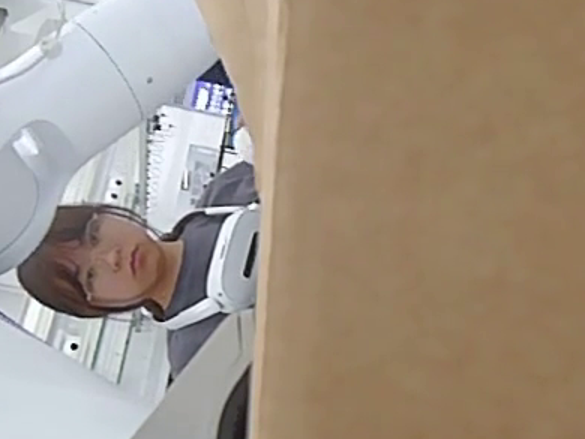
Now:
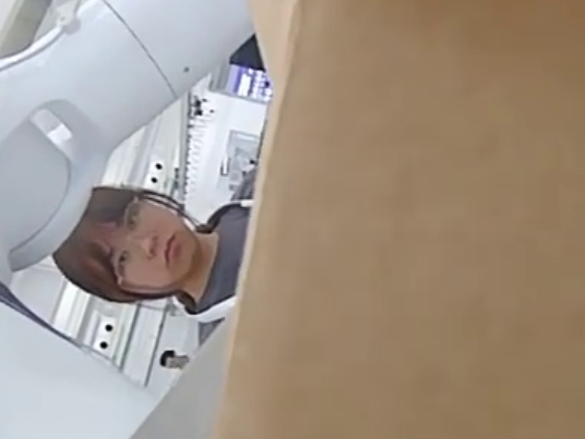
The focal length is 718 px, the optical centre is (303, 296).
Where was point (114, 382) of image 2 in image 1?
[91, 383]
